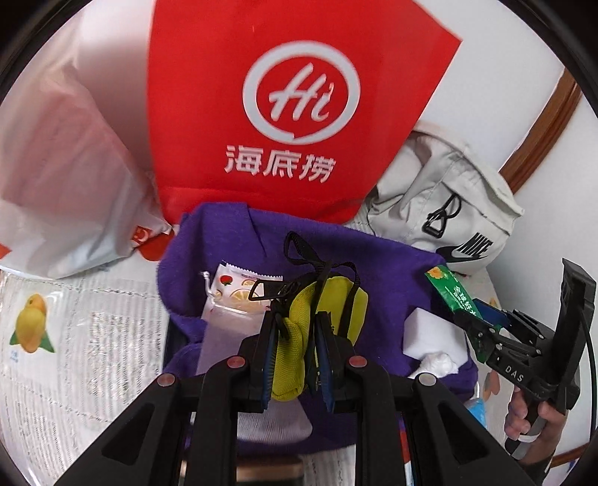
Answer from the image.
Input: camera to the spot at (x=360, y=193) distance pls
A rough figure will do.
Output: It's about 24 centimetres away.
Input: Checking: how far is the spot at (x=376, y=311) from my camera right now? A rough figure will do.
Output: Looks like 24 centimetres.
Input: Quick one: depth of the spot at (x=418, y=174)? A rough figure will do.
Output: Maybe 23 centimetres.
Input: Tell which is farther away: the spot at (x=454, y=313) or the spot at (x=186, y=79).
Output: The spot at (x=454, y=313), I'd say.
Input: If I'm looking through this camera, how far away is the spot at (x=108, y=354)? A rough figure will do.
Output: Roughly 14 centimetres from the viewpoint.
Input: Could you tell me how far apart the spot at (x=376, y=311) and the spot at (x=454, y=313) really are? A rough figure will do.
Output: About 9 centimetres, straight-line.
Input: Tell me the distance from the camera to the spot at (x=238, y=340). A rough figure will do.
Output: Close to 16 centimetres.
